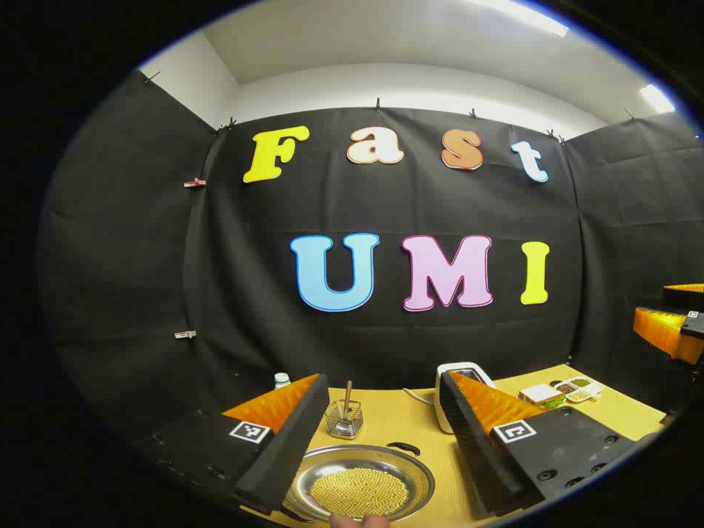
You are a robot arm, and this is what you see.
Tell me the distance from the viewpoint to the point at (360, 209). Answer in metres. Approximately 0.875 metres.
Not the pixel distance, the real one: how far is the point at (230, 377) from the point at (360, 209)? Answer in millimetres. It's about 969 millimetres.
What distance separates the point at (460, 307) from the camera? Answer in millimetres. It's 826 millimetres away.
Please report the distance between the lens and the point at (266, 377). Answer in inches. About 33.6 inches.
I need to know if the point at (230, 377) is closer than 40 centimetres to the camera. No
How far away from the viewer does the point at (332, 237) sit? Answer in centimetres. It's 88.2 centimetres away.
